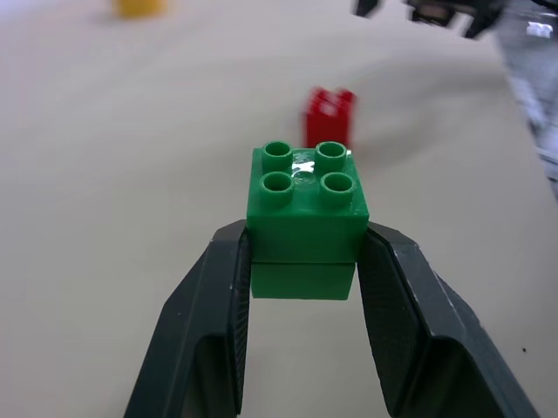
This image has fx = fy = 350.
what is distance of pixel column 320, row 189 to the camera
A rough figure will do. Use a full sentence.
From the lens, pixel column 320, row 189 is about 4 inches away.
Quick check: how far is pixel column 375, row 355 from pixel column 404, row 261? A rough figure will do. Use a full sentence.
The straight-line distance between pixel column 375, row 355 and pixel column 404, row 261 is 1 inch.
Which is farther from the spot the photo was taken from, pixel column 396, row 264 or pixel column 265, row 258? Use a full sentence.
Between pixel column 265, row 258 and pixel column 396, row 264, the one that lies farther from the camera is pixel column 265, row 258.
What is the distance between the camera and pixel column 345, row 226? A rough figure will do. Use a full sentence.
The estimated depth of pixel column 345, row 226 from the camera is 4 inches.
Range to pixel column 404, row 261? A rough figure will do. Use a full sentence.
Pixel column 404, row 261 appears at a camera distance of 3 inches.
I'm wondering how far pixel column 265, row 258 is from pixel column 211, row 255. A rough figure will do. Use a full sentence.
The segment joining pixel column 211, row 255 and pixel column 265, row 258 has a length of 1 inch.
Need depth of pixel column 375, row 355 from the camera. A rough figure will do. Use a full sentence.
In camera coordinates, pixel column 375, row 355 has a depth of 3 inches.
